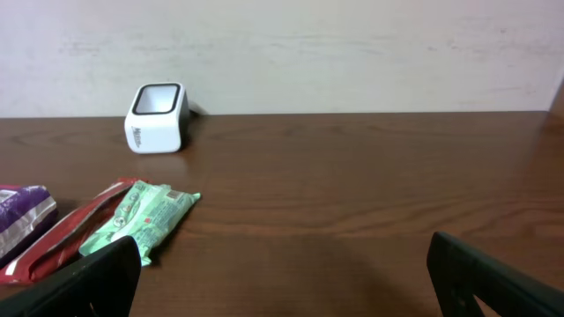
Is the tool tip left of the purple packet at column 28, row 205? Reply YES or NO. NO
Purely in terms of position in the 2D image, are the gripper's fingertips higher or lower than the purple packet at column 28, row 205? lower
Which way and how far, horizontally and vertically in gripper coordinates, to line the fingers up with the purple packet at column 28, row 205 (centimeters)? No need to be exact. left by 27, down by 10
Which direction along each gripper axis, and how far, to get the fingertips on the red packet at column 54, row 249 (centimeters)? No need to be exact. left by 22, down by 12, forward by 14
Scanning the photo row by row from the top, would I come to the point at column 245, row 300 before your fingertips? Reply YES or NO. NO
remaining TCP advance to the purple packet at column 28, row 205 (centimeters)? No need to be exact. 19
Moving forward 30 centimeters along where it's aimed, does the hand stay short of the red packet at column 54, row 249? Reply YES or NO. NO
